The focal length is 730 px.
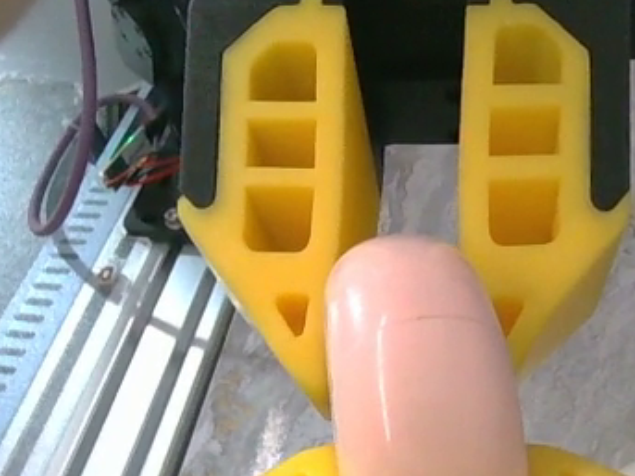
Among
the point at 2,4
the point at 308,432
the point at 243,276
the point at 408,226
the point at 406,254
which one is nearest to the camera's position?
the point at 406,254

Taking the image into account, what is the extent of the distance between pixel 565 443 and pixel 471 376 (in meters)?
0.288

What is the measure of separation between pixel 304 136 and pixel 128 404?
31.1cm

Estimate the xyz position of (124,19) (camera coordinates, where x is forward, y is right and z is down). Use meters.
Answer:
(0.419, -0.106, -0.122)

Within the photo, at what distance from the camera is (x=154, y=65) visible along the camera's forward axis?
1.420 ft

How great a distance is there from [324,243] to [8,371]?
362mm

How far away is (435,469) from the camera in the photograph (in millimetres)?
69

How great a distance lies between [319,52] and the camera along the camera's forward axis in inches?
4.48

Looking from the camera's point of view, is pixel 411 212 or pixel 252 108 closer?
pixel 252 108

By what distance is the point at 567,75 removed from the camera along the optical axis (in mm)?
106

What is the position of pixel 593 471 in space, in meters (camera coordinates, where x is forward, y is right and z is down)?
(0.081, 0.032, 0.027)

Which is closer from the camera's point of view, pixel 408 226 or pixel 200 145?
pixel 200 145

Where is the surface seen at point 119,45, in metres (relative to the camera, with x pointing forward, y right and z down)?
(0.445, -0.115, -0.114)

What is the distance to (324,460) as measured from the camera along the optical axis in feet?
0.291

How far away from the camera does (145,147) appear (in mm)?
493

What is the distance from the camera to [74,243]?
474 mm

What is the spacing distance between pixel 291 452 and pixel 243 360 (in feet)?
0.199

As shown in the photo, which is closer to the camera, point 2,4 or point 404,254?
point 404,254

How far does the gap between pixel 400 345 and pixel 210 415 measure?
0.320 m

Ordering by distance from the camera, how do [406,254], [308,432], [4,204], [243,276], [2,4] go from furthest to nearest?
[2,4], [4,204], [308,432], [243,276], [406,254]

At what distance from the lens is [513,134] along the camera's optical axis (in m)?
0.110

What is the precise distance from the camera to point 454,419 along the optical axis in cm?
7.1

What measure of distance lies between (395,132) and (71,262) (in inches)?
13.54
